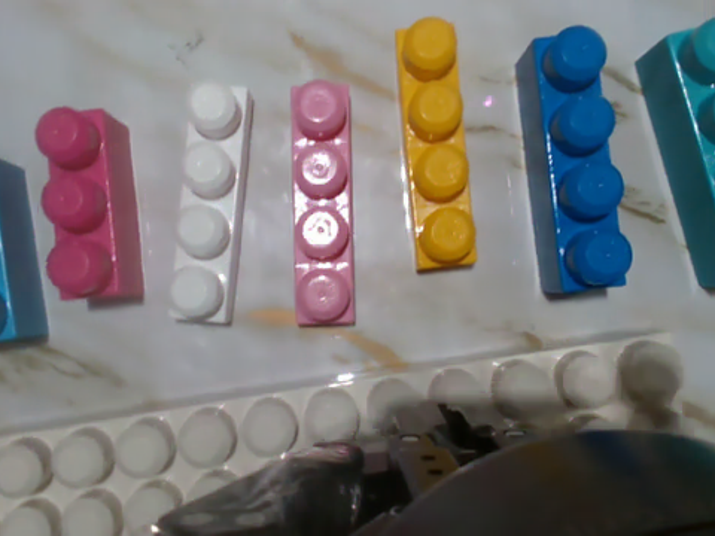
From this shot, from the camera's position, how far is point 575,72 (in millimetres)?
325

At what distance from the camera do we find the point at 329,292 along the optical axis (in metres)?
0.34

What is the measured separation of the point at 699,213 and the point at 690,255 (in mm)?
28

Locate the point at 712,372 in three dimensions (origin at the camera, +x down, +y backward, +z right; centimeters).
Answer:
(5.6, -37.4, 19.0)

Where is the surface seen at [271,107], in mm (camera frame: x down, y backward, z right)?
(-90, -379, -48)

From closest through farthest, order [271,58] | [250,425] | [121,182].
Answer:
[250,425]
[121,182]
[271,58]

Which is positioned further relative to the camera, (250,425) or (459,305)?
(459,305)

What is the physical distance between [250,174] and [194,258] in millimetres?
61

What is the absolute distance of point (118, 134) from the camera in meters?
0.36

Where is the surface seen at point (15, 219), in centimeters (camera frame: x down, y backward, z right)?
(-2.6, -35.4, -18.3)

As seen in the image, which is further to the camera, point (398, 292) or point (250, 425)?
point (398, 292)

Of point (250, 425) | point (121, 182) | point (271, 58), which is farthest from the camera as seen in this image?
point (271, 58)

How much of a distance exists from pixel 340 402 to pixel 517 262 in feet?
0.41

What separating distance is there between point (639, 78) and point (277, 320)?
240 mm

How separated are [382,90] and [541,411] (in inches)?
7.56

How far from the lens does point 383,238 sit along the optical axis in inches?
14.81

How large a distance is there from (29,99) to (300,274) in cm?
18.8

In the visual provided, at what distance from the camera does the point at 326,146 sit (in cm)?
34.3

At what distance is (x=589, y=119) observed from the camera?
12.74 inches

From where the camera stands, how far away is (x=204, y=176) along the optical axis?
1.110 ft

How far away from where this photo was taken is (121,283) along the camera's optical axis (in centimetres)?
33.9

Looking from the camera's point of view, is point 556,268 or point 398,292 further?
point 398,292

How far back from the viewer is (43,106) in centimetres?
37.7
